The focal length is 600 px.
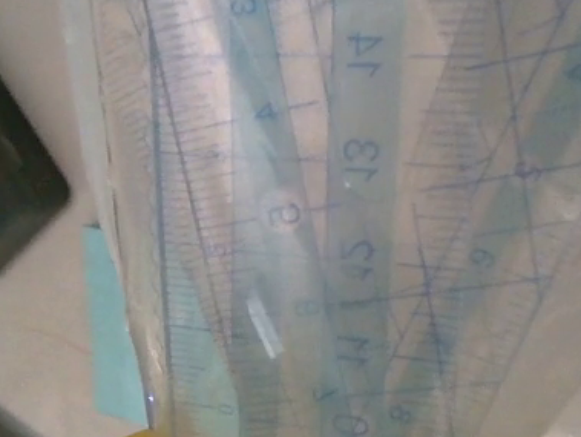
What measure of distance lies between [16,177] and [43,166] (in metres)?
0.011

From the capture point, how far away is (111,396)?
24.1 centimetres

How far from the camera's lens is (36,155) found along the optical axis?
0.230m

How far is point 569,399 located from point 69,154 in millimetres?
191

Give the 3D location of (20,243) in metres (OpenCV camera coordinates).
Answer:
(-0.108, 0.010, 0.241)

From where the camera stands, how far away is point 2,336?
10.43 inches

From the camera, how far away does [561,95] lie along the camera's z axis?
13.7 centimetres

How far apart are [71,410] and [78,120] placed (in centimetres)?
12.3

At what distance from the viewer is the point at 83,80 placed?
212 mm

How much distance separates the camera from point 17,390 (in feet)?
0.876

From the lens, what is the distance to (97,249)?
231mm

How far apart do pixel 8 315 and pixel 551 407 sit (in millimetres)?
219

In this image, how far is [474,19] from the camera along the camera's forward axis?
0.457ft

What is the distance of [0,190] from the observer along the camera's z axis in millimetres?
226

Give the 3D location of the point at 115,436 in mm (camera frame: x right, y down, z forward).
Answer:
(-73, 90, 246)

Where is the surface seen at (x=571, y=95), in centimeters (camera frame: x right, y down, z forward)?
(6.4, -2.8, 13.7)
